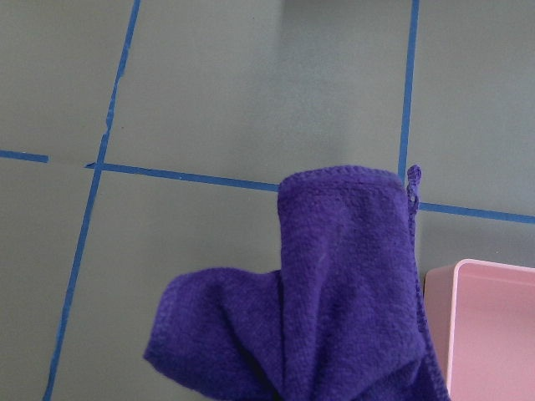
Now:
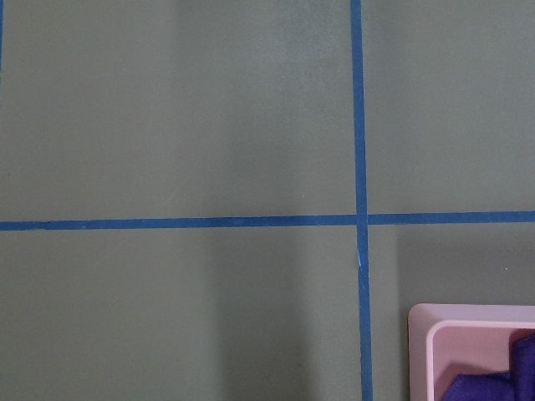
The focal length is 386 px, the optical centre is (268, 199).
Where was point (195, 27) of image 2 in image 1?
[291, 47]
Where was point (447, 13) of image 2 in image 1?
[472, 71]
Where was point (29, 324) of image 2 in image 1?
[119, 249]
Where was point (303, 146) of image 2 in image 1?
[362, 144]
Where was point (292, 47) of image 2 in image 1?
[362, 74]
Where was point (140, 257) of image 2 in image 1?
[224, 207]
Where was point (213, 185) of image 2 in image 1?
[290, 161]
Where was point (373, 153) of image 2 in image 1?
[411, 157]
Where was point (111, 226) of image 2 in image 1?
[203, 181]
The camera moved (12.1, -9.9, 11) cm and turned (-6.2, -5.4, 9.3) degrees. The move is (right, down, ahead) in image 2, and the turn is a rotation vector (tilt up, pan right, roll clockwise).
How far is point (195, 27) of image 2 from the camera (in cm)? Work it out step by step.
Match in image 1: (291, 47)
Lens distortion: small
Corrected for the turn = (291, 47) rotated by (6.2, 5.4, -9.3) degrees = (300, -10)
Shift in x = 300 − 195 = 105 px
Pixels from centre = 300 − 268 = 32 px
Depth = (focal length × move right − pixels from centre × move ahead) ÷ shift = (386 × 12.1 − 32 × 11) ÷ 105 = (4670.6 − 352) ÷ 105 = 4318.6 ÷ 105 = 41.1 cm
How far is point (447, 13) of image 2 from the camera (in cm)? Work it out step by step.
Match in image 1: (472, 71)
Lens distortion: small
Corrected for the turn = (472, 71) rotated by (6.2, 5.4, -9.3) degrees = (503, -25)
Shift in x = 503 − 447 = 56 px
Pixels from centre = 503 − 268 = 235 px
Depth = (focal length × move right − pixels from centre × move ahead) ÷ shift = (386 × 12.1 − 235 × 11) ÷ 56 = (4670.6 − 2585) ÷ 56 = 2085.6 ÷ 56 = 37.2 cm
